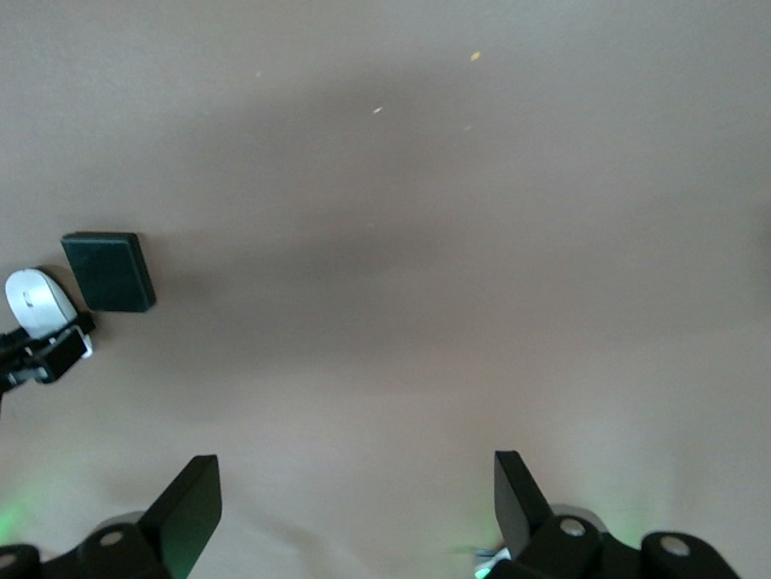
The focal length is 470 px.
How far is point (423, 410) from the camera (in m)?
0.52
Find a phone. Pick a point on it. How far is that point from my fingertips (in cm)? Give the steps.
Where the fingertips would meet: pixel (357, 461), depth ≈ 16.4 cm
Phone: pixel (109, 270), depth ≈ 45.2 cm
Forward = object depth - fingertip depth = 45.2 - 16.4 = 28.8 cm
Right of the fingertips ≈ -26.2 cm
Down from the fingertips ≈ -8.0 cm
Total distance = sqrt(forward^2 + right^2 + down^2) = sqrt(28.8^2 + (-26.2)^2 + (-8.0)^2) = 39.7 cm
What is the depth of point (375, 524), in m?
0.63
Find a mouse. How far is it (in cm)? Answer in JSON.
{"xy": [30, 302], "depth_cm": 48.9}
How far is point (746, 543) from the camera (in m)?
0.55
